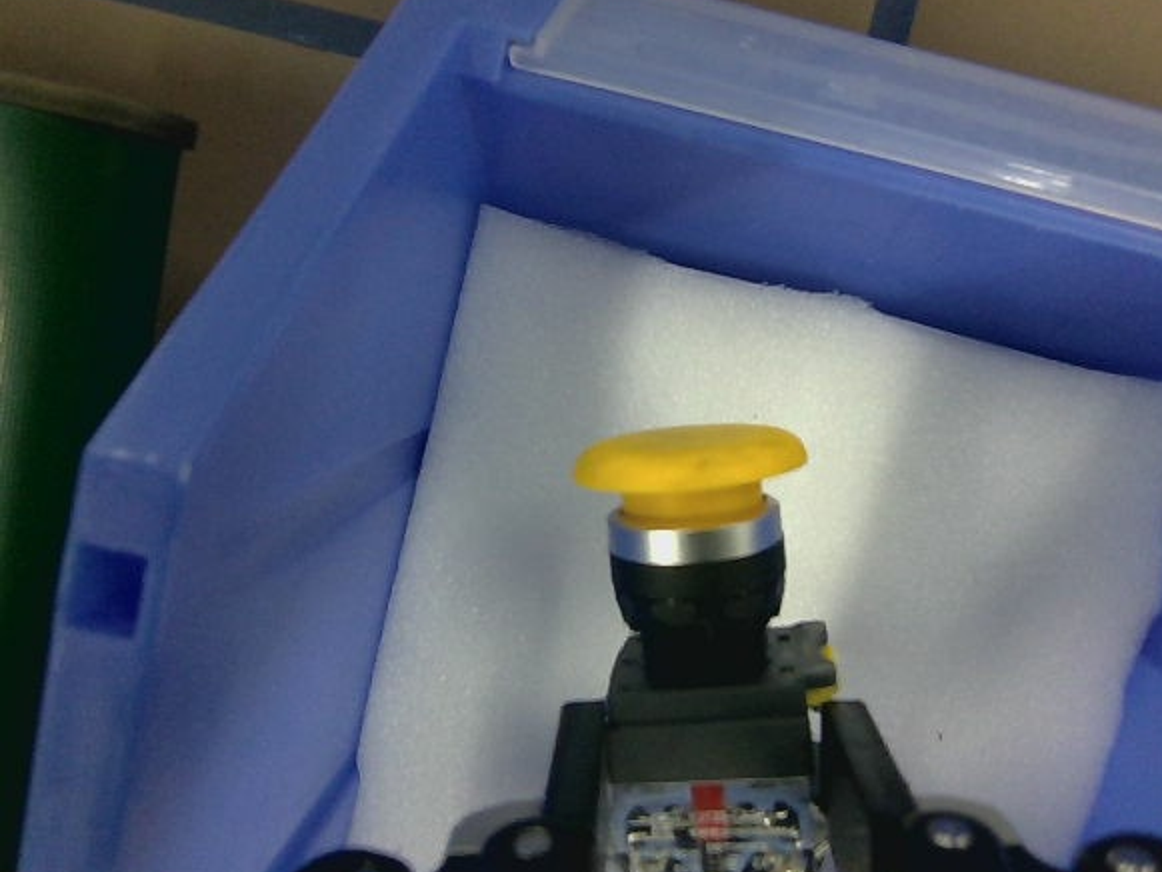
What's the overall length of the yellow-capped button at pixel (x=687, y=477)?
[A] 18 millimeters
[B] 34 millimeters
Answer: [B]
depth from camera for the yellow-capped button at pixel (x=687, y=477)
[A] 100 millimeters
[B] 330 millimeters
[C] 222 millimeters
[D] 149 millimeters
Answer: [D]
